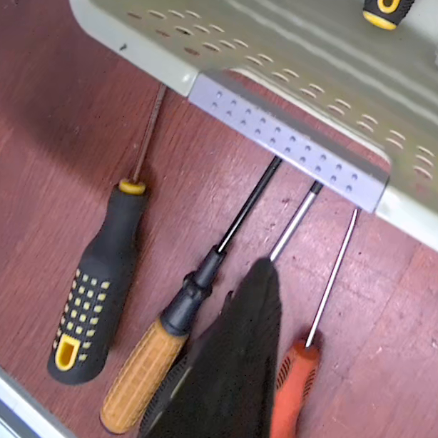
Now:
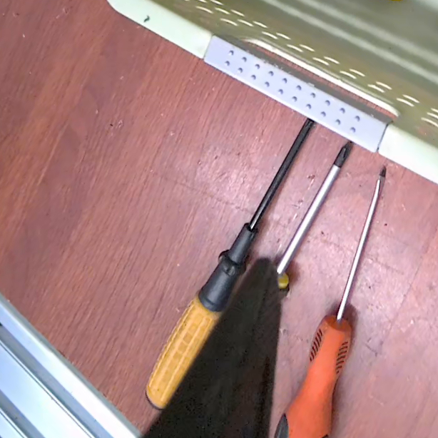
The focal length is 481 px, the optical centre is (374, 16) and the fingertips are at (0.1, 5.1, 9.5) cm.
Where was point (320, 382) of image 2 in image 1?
[285, 409]
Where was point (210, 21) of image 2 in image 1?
[192, 50]
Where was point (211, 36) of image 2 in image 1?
[196, 73]
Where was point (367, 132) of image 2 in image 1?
[364, 192]
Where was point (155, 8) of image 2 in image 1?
[132, 36]
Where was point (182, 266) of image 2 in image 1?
[141, 285]
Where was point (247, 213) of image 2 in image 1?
[215, 234]
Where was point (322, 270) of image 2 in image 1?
[292, 295]
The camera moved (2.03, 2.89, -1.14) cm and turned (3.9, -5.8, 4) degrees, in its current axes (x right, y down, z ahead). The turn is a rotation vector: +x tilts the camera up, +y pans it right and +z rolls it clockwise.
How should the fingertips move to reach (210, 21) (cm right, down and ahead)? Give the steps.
Match in image 1: (192, 50)
Lens distortion: small
With the camera's turn undone = (192, 50) rotated by (-3.9, 5.8, -4) degrees = (248, 92)
Parallax in y = 92 - 21 = 71 px
Pixels from centre = 92 - 16 = 76 px
Depth = (focal length * move down - pixels from centre * move ahead) / parallax = (481 * 2.89 - 76 * (-1.14)) / 71 = (1390.09 - (-86.64)) / 71 = 1476.73 / 71 = 20.8 cm
Right of the camera = (x - centre x) * depth / focal length = (210 - 374) * 20.8 / 481 = -7.1 cm
Down from the camera = (y - centre y) * depth / focal length = (21 - 16) * 20.8 / 481 = 0.2 cm
From the fingertips = (right, down, depth) - fingertips = (-7.1, 0.2, 20.8) - (0.1, 5.1, 9.5) = (-7.2, -4.9, 11.3) cm
Would the fingertips close on that exact spot? no
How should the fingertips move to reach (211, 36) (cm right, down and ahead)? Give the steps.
Match in image 1: (196, 73)
Lens distortion: small
With the camera's turn undone = (196, 73) rotated by (-3.9, 5.8, -4) degrees = (253, 115)
Parallax in y = 115 - 36 = 79 px
Pixels from centre = 115 - 16 = 99 px
Depth = (focal length * move down - pixels from centre * move ahead) / parallax = (481 * 2.89 - 99 * (-1.14)) / 79 = (1390.09 - (-112.86)) / 79 = 1502.95 / 79 = 19.0 cm
Right of the camera = (x - centre x) * depth / focal length = (211 - 374) * 19.0 / 481 = -6.4 cm
Down from the camera = (y - centre y) * depth / focal length = (36 - 16) * 19.0 / 481 = 0.8 cm
From the fingertips = (right, down, depth) - fingertips = (-6.4, 0.8, 19.0) - (0.1, 5.1, 9.5) = (-6.5, -4.3, 9.5) cm
Would the fingertips close on that exact spot? no
